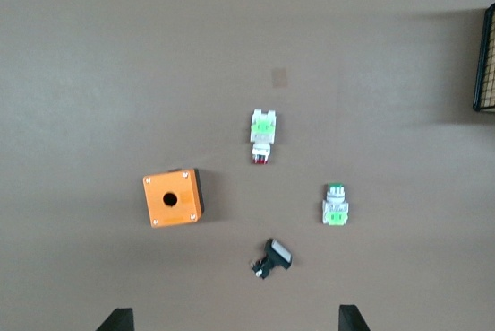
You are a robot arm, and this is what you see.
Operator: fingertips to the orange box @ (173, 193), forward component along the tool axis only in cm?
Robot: 35.0 centimetres
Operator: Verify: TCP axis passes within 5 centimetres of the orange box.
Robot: no
